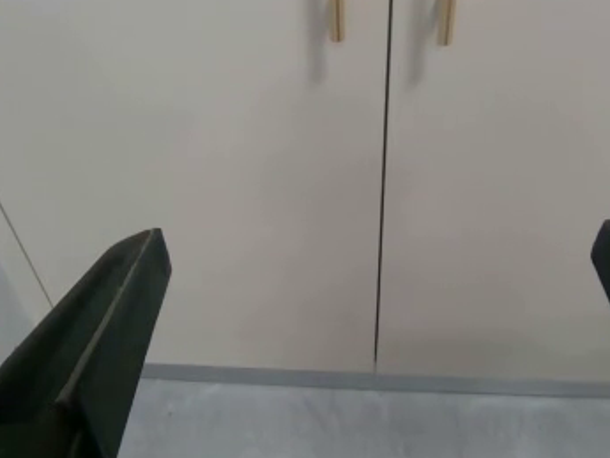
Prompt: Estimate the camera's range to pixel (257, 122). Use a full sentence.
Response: The camera sees pixel (257, 122) at a depth of 527 mm.

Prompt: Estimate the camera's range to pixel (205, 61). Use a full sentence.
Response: The camera sees pixel (205, 61) at a depth of 495 mm.

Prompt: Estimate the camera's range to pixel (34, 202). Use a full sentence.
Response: The camera sees pixel (34, 202) at a depth of 615 mm.

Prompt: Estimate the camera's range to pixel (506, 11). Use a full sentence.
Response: The camera sees pixel (506, 11) at a depth of 440 mm.

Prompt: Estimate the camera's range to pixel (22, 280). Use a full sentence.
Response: The camera sees pixel (22, 280) at a depth of 692 mm.

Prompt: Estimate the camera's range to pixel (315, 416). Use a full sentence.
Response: The camera sees pixel (315, 416) at a depth of 815 mm.

